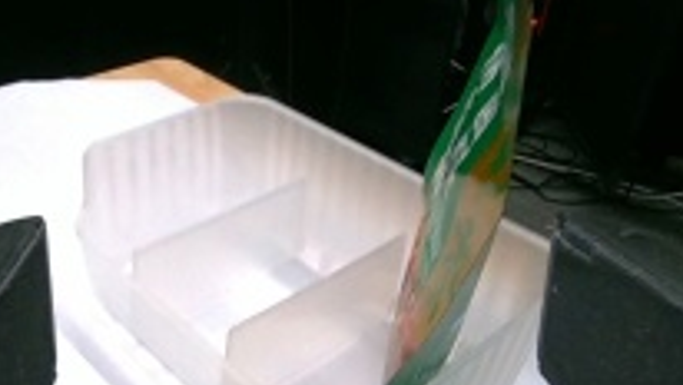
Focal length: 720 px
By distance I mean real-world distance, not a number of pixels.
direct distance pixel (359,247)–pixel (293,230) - 0.046m
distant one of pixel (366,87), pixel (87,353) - pixel (366,87)
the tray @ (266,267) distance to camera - 0.442m
